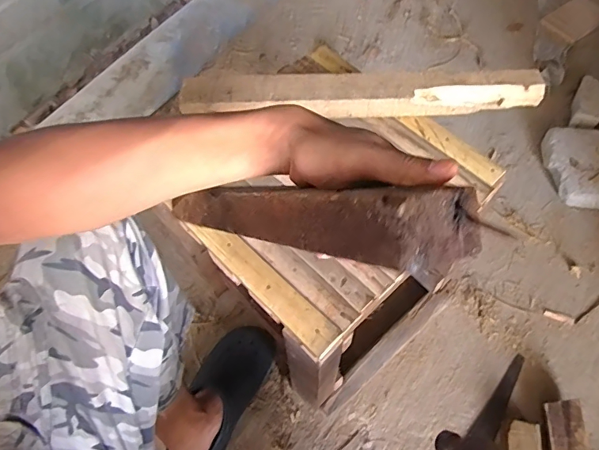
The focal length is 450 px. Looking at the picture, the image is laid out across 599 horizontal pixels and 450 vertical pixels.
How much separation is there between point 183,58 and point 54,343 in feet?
3.380

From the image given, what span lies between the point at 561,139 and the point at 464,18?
1.839 feet

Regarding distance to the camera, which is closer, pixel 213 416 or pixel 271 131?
pixel 271 131

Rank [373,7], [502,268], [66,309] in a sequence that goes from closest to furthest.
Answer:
[66,309], [502,268], [373,7]

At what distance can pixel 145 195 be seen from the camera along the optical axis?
339 millimetres

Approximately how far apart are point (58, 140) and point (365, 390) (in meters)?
0.715

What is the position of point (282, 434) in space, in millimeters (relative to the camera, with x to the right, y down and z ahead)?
(-30, 379, 823)

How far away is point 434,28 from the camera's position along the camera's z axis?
136.4cm

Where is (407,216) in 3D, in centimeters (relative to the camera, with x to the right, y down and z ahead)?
(5.1, -0.4, 21.0)

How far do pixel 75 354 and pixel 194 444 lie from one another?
0.327m

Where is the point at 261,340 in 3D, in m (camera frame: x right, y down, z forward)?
(-0.069, 0.214, 0.848)

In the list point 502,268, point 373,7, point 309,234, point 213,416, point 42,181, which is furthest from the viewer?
point 373,7

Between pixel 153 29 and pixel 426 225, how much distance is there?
1.394 m

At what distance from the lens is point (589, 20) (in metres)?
1.329

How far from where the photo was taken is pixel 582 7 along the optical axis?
1.360m

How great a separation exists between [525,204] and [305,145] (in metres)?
0.916

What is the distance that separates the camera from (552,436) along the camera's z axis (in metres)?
0.751

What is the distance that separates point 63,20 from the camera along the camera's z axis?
4.039 feet

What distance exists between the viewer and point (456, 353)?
0.875 metres

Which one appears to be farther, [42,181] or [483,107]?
[483,107]

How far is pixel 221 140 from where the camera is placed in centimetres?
32.0

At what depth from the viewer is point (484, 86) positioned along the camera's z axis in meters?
0.655

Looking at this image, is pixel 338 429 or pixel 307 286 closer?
pixel 307 286
